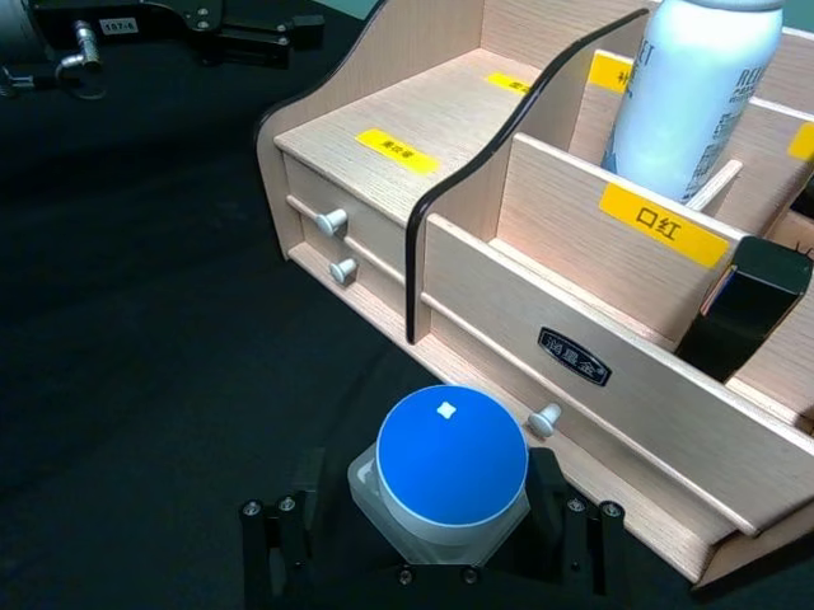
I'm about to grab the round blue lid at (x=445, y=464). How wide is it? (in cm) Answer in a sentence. The breadth of the round blue lid at (x=445, y=464) is about 5.2 cm.
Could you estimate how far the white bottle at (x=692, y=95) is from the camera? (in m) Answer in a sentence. In camera coordinates, the white bottle at (x=692, y=95) has a depth of 0.177 m.
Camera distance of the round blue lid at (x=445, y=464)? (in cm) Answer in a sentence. The camera is separated from the round blue lid at (x=445, y=464) by 17.3 cm.
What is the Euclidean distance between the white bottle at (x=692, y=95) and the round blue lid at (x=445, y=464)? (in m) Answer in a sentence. The distance separating the white bottle at (x=692, y=95) and the round blue lid at (x=445, y=464) is roughly 0.157 m.
